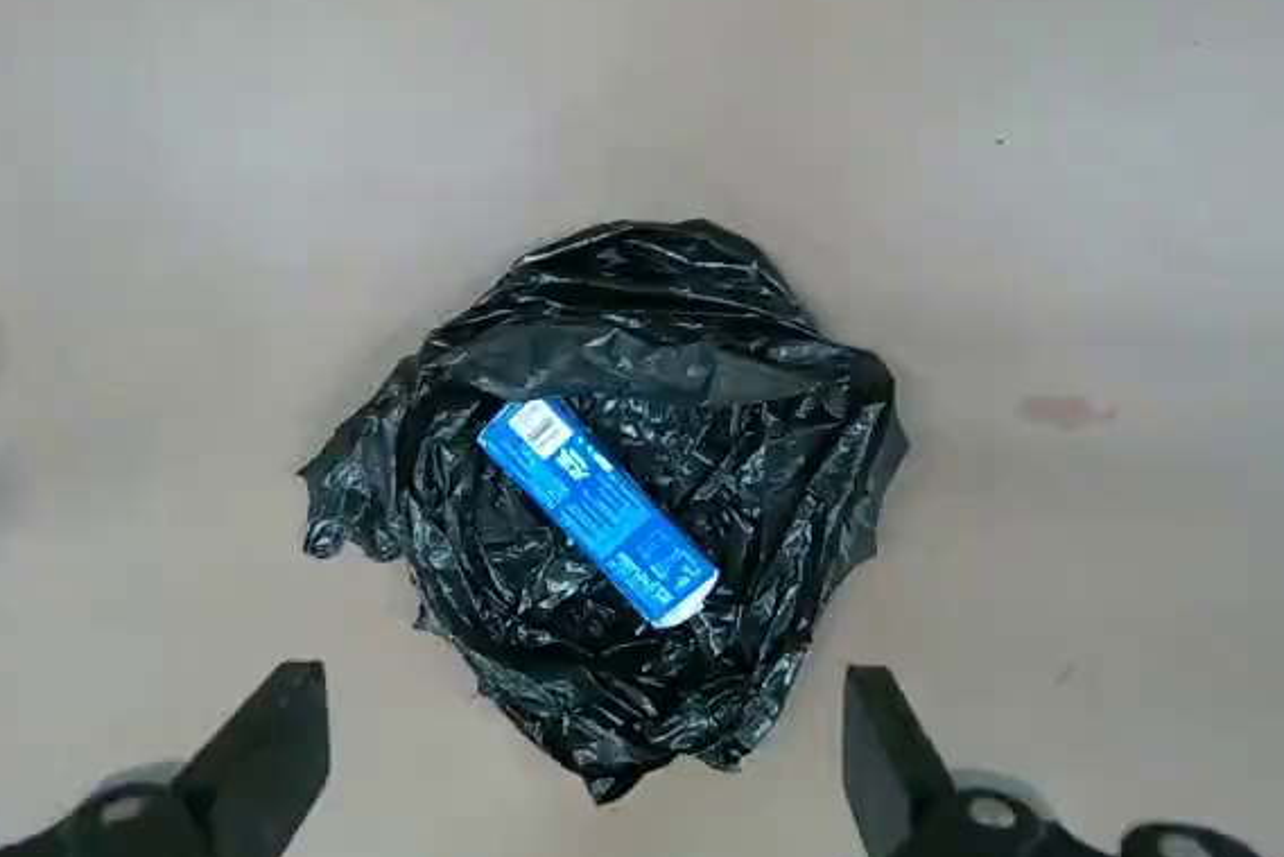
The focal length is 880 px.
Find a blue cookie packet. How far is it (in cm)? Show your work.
Location: (602, 514)
Edge pixels: (503, 407), (698, 611)
Apparent span = sqrt((698 - 503)**2 + (611 - 407)**2) = 282 px
Actual span ~ 18.9 cm
Depth = focal length * actual span / apparent span = 880 * 18.9 / 282 = 59.0 cm
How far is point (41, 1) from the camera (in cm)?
56.8
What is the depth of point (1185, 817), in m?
0.69
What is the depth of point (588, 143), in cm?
58.6
